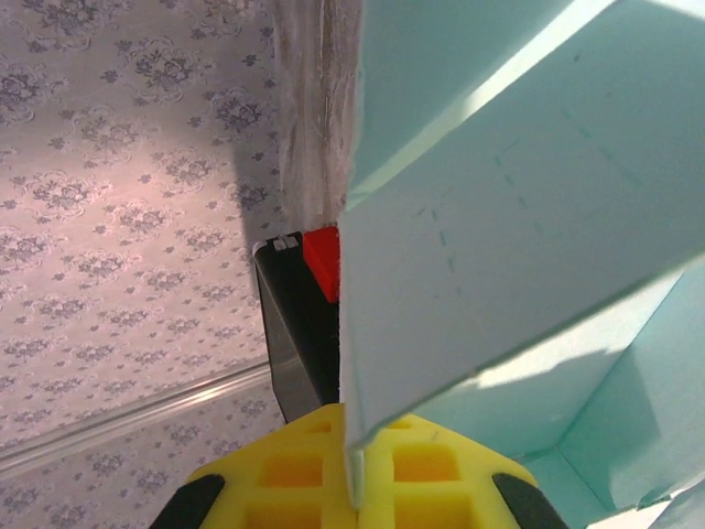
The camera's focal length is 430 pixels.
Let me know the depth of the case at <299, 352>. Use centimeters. 34.4 centimeters
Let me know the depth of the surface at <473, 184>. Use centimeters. 7.9 centimeters
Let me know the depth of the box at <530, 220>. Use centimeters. 6.6 centimeters
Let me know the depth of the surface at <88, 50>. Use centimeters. 36.7 centimeters
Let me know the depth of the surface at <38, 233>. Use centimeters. 46.8 centimeters
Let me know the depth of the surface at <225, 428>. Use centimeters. 80.1 centimeters
